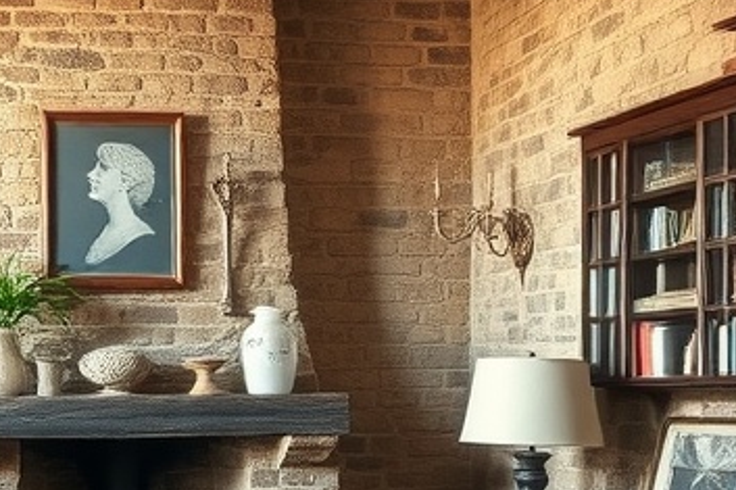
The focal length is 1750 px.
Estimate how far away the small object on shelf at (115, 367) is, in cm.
753.5
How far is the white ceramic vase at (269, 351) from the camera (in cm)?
759.0
